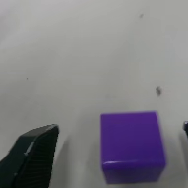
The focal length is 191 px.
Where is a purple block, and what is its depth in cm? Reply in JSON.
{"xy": [131, 145], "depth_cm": 8.6}
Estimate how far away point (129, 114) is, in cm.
9.6
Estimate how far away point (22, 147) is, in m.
0.07
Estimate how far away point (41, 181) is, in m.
0.08
